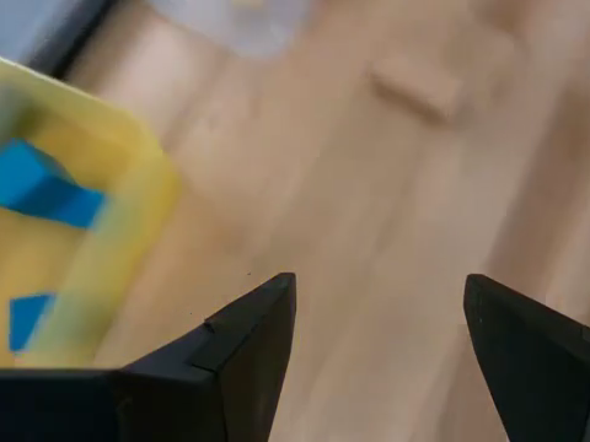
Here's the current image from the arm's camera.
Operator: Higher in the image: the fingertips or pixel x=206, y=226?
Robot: pixel x=206, y=226
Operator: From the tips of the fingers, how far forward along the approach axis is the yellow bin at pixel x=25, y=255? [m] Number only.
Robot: 0.136
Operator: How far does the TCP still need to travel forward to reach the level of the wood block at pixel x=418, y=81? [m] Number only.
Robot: 0.203
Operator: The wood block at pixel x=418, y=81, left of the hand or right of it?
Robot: right
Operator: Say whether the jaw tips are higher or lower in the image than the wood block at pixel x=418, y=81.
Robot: lower
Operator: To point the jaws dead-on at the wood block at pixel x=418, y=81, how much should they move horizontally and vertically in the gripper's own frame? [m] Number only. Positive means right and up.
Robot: (0.036, 0.055)
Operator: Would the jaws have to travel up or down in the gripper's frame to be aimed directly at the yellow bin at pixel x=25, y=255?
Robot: down
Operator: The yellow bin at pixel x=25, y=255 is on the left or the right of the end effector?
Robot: left
